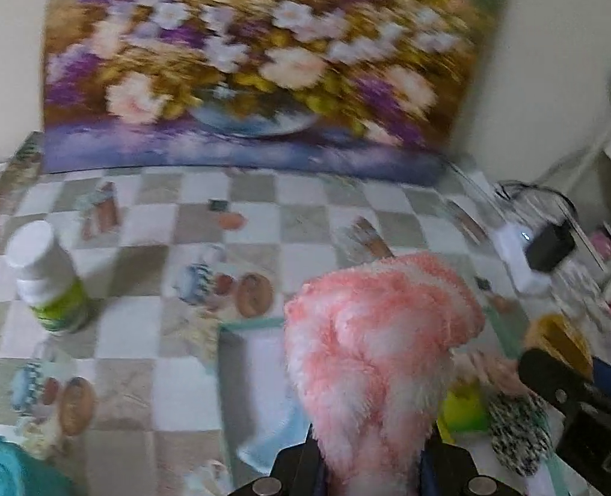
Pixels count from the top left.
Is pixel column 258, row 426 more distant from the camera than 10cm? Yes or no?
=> yes
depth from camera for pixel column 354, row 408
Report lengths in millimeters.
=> 80
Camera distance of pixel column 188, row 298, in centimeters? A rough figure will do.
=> 35
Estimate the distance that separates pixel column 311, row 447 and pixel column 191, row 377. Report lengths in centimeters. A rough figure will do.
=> 24
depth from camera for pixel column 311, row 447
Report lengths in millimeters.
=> 85
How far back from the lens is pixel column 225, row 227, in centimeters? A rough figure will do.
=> 42
